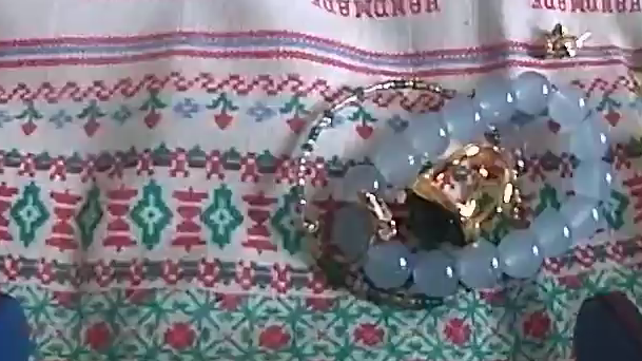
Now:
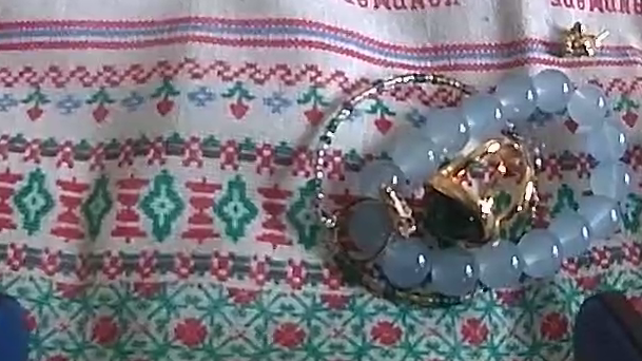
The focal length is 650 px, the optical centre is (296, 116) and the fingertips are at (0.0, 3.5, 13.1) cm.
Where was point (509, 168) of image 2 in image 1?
[490, 170]
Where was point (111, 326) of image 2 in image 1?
[103, 332]
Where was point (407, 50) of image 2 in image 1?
[388, 56]
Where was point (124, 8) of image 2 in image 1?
[112, 25]
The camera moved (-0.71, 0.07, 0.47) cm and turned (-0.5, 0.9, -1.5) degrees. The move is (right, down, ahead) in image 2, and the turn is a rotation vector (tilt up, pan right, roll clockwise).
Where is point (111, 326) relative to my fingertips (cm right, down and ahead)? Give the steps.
Match in image 1: (103, 332)
Lens distortion: too large to triangulate
Estimated depth ~ 14.0 cm
Right of the camera ~ -4.3 cm
Down from the camera ~ 4.8 cm
Offset = (right, down, depth) - fingertips = (-4.3, 4.8, 14.0) - (0.0, 3.5, 13.1) = (-4.3, 1.3, 0.9) cm
Between the fingers? maybe
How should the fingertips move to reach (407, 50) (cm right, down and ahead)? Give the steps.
Match in image 1: (388, 56)
Lens distortion: small
Without the rotation = (388, 56) rotated by (0.5, -0.9, 1.5) degrees = (379, 53)
Parallax in x = 379 - 407 = -28 px
Pixels from centre = 379 - 296 = 83 px
Depth = (focal length * move right - pixels from centre * move ahead) / parallax = (650 * (-0.71) - 83 * 0.47) / (-28) = (-461.5 - 39.01) / (-28) = -500.51 / (-28) = 17.9 cm
Right of the camera = (x - centre x) * depth / focal length = (407 - 296) * 17.9 / 650 = 3.1 cm
Down from the camera = (y - centre y) * depth / focal length = (50 - 116) * 17.9 / 650 = -1.8 cm
Offset = (right, down, depth) - fingertips = (3.1, -1.8, 17.9) - (0.0, 3.5, 13.1) = (3.1, -5.3, 4.8) cm
Between the fingers? no
